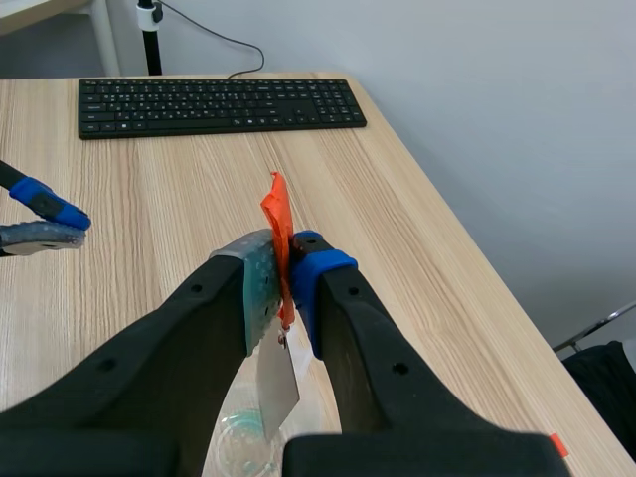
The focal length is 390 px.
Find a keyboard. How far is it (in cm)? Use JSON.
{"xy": [117, 108], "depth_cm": 52.8}
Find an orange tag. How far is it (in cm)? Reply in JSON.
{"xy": [274, 204], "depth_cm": 11.4}
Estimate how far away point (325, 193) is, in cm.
52.4
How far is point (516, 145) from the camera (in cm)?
71.2
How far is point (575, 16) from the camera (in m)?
0.558
